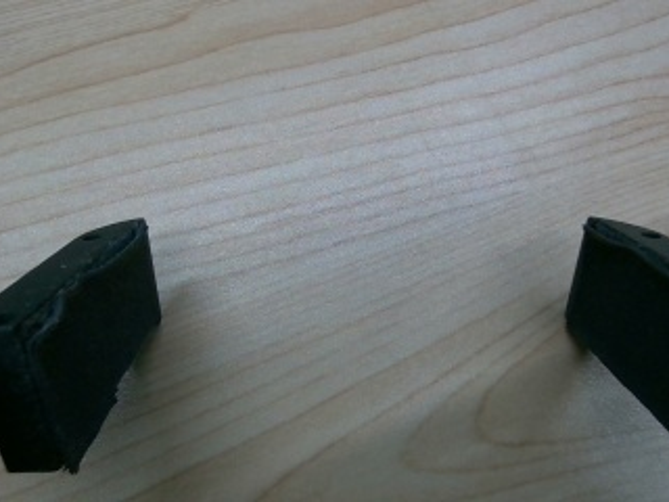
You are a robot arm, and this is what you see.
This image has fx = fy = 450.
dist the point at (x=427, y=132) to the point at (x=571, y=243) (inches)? I get 1.7 in.
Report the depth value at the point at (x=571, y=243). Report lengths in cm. Its depth is about 10.3 cm.
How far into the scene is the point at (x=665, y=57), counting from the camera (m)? 0.124 m.
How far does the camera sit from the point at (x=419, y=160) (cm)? The depth is 11.0 cm.
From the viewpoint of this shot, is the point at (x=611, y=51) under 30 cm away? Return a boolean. true
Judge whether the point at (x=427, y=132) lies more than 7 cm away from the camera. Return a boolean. true
